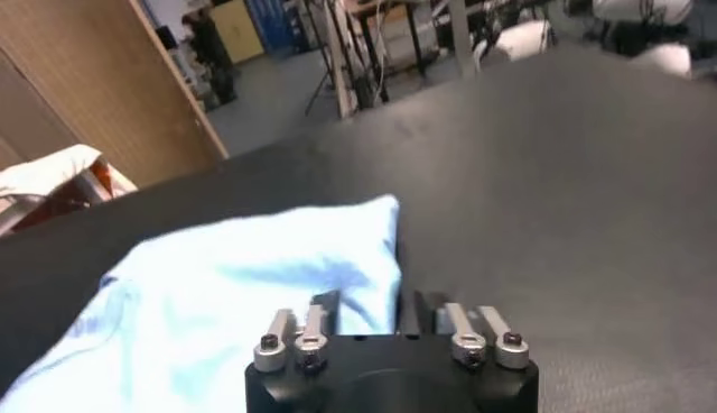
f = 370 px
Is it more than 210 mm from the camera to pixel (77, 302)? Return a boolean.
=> true
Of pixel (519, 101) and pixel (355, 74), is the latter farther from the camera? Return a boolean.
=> true
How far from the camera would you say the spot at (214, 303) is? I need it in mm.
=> 258 mm
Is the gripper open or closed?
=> Open
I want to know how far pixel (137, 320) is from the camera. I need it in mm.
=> 232 mm
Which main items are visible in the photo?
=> A gripper, a pale cloth, a dark table, a brown panel and background furniture
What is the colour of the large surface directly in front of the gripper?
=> Dark grey or black
